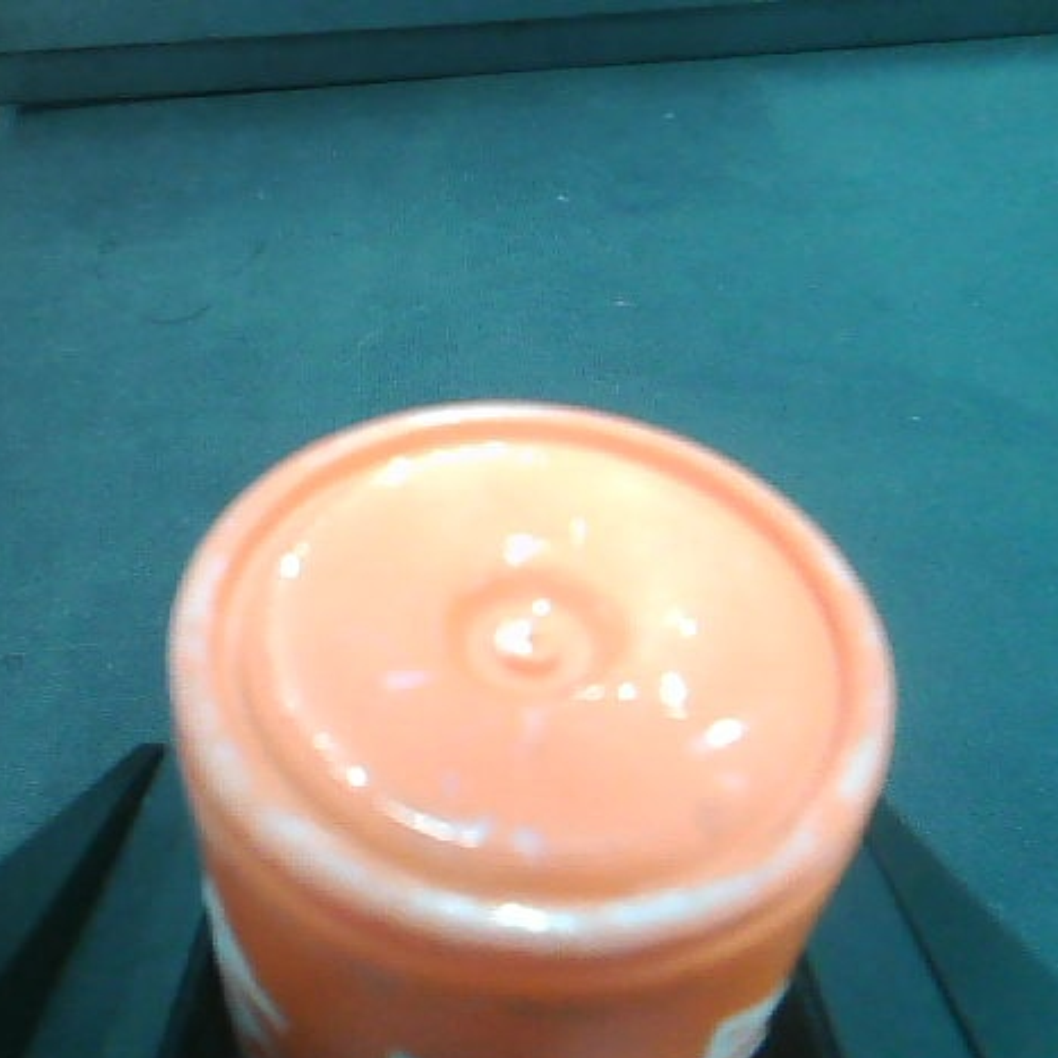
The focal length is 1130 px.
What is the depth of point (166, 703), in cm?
48.0
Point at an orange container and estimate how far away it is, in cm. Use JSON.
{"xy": [533, 692], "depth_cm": 7.7}
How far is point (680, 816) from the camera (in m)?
0.071
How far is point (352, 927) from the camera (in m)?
0.069
